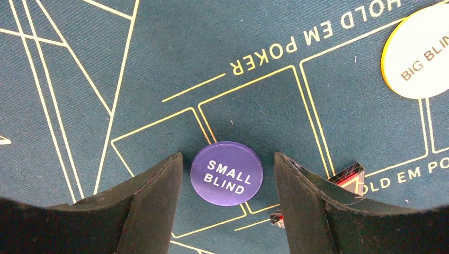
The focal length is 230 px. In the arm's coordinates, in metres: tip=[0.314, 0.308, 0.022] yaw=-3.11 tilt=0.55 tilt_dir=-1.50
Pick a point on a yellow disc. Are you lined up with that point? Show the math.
Yellow disc: pixel (415, 55)
Spot straight below the gripper: (225, 170)
Error right in the picture ~ 0.102 m
Error up in the picture ~ 0.071 m
Picture right, in the arm's axes = (cos(yaw), sin(yaw)) = (cos(-3.11), sin(-3.11)) = (-1.000, -0.032)
Picture up, in the arm's axes = (-sin(yaw), cos(yaw)) = (0.032, -1.000)
Move = error right * picture right + error up * picture up = 0.102 * (-1.000, -0.032) + 0.071 * (0.032, -1.000) = (-0.100, -0.074) m
Target = tip + move = (0.314, 0.308) + (-0.100, -0.074) = (0.214, 0.234) m
Length of the move = sqrt((-0.100)**2 + (-0.074)**2) = 0.124 m
Lined up (within 0.02 m)? 0.124 >= 0.02, so no
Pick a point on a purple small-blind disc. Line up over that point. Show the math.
Purple small-blind disc: pixel (226, 172)
Spot straight below the gripper: (225, 170)
Error right in the picture ~ 0.000 m
Error up in the picture ~ -0.001 m
Picture right, in the arm's axes = (cos(yaw), sin(yaw)) = (cos(-3.11), sin(-3.11)) = (-1.000, -0.032)
Picture up, in the arm's axes = (-sin(yaw), cos(yaw)) = (0.032, -1.000)
Move = error right * picture right + error up * picture up = 0.000 * (-1.000, -0.032) + (-0.001) * (0.032, -1.000) = (0.000, 0.001) m
Target = tip + move = (0.314, 0.308) + (0.000, 0.001) = (0.314, 0.309) m
Length of the move = sqrt(0.000**2 + 0.001**2) = 0.001 m
Lined up before moving (within 0.02 m)? 0.001 < 0.02, so yes
